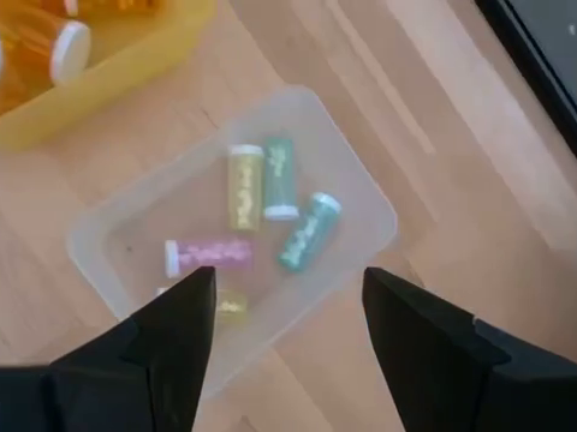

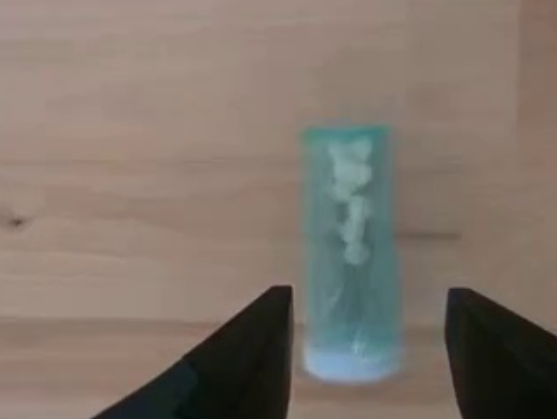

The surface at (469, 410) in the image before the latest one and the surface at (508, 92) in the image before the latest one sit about 439 millimeters from each other.
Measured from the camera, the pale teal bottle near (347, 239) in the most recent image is 154 millimeters away.
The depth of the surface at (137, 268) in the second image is 165 millimeters.
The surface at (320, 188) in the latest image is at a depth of 153 millimeters.
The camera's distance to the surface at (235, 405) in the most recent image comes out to 61 millimeters.
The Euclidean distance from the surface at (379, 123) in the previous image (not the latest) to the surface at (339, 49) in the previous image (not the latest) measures 76 millimeters.
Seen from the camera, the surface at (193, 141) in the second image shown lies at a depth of 157 millimeters.
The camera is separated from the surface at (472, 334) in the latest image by 87 millimeters.
